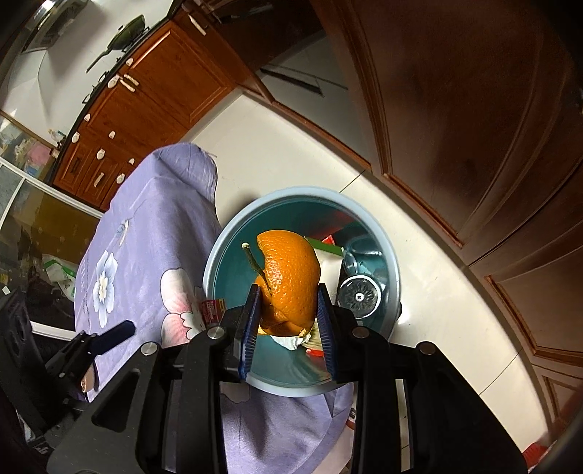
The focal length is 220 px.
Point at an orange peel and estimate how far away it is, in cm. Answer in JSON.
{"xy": [291, 277], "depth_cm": 10.7}
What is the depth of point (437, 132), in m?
0.24
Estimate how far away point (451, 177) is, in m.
0.29
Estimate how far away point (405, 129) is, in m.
0.32
